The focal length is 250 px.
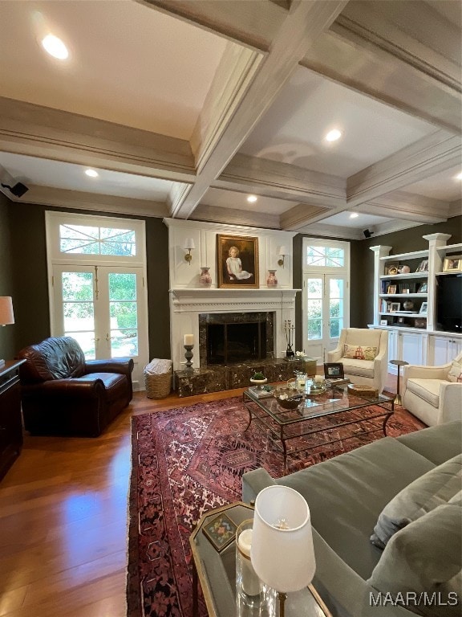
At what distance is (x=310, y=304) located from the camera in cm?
523

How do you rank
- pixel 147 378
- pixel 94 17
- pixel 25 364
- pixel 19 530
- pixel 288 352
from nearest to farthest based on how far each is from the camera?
pixel 94 17, pixel 19 530, pixel 25 364, pixel 147 378, pixel 288 352

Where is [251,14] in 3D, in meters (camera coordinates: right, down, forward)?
(0.09, -1.33, 1.15)

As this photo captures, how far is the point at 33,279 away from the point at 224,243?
2.77 meters

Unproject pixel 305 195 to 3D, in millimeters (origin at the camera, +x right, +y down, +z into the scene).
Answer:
(898, -1349, 3039)

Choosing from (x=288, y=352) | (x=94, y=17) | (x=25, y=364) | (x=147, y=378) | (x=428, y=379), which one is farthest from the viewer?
(x=288, y=352)

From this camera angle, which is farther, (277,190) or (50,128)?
(277,190)

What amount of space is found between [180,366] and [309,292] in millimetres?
2952

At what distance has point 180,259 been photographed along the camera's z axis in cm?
405

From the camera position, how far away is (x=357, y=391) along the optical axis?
264 cm

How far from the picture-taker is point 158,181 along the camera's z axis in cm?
321

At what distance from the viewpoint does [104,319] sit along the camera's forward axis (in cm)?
376

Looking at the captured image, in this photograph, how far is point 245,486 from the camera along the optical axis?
4.37 ft

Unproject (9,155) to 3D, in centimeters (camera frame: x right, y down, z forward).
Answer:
(-222, -153, 254)

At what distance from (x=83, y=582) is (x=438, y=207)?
572cm

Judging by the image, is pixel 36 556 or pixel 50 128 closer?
pixel 36 556

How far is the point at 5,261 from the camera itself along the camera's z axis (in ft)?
10.2

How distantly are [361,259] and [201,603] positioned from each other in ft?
19.5

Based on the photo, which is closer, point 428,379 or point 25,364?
point 25,364

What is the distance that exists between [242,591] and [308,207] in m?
4.15

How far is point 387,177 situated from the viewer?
2.68 meters

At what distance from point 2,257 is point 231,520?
3675 millimetres

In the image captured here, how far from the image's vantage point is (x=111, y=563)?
4.54 ft
